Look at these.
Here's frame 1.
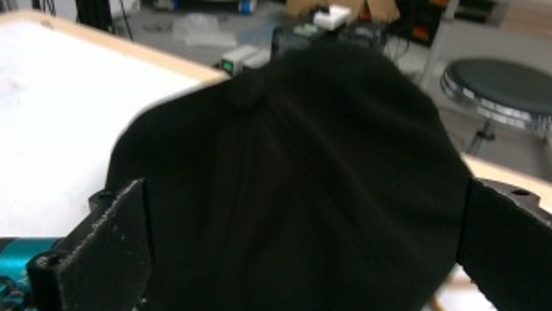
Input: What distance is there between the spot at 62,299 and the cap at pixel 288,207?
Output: 4.8 inches
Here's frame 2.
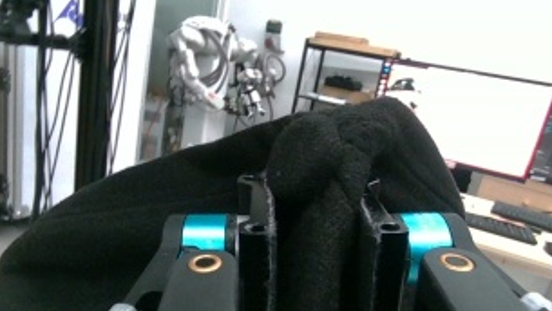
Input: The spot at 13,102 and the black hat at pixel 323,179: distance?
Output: 78.3 inches
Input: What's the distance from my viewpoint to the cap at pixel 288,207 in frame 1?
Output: 6.9 inches
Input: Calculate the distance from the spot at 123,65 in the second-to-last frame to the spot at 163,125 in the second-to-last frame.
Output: 10.6 inches
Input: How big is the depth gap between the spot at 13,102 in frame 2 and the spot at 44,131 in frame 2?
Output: 21.1 inches
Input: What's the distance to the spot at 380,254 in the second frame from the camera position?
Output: 3.0 inches
